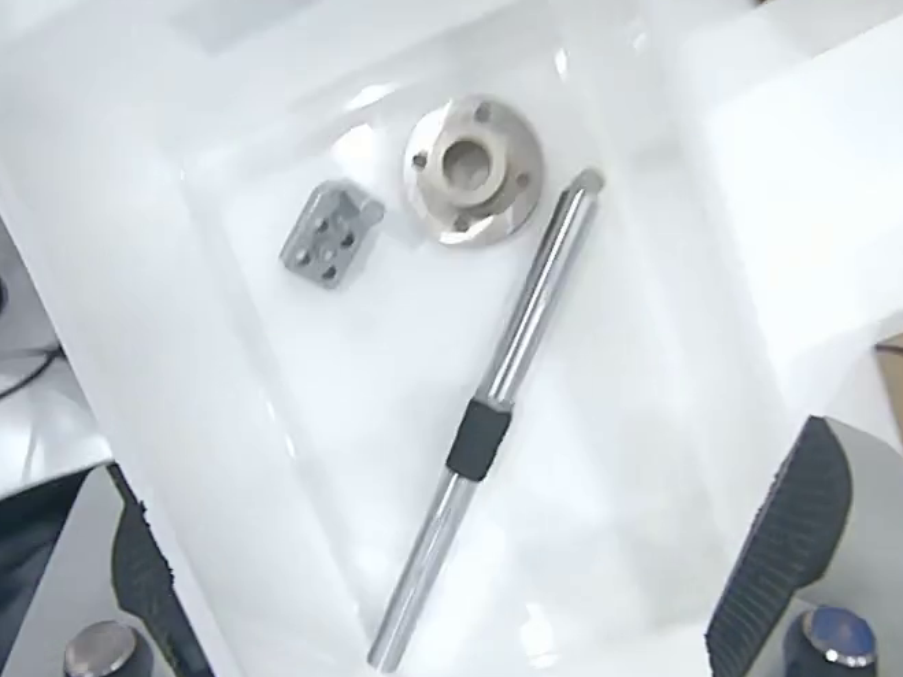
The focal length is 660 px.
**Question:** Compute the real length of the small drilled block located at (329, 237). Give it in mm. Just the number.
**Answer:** 45

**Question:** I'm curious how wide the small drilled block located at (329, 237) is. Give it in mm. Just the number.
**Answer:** 29

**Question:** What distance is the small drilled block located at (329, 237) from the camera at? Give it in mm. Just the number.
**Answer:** 275

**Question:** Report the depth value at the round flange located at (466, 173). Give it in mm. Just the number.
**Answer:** 267

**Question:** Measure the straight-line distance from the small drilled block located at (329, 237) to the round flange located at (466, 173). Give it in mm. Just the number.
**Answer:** 63

